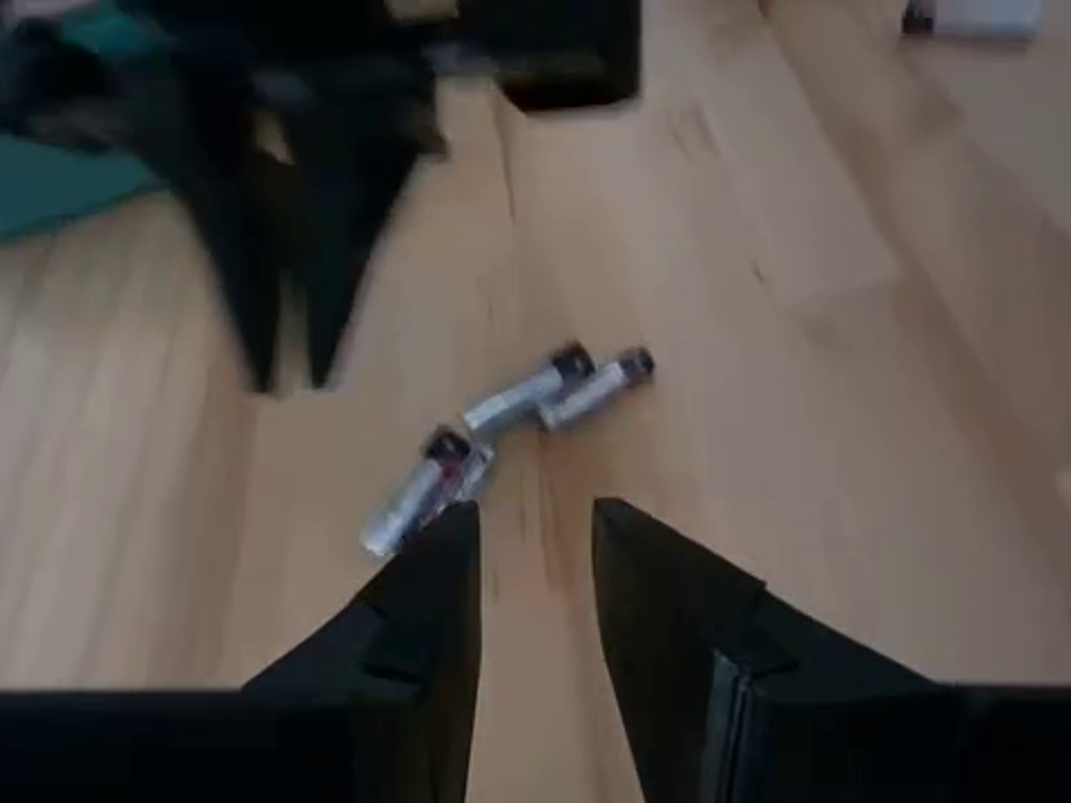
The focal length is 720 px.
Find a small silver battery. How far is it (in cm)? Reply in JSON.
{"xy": [447, 447], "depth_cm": 24.9}
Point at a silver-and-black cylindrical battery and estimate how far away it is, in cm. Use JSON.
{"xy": [507, 404], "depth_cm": 24.7}
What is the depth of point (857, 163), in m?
0.284
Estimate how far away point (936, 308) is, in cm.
23.9
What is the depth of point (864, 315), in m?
0.244
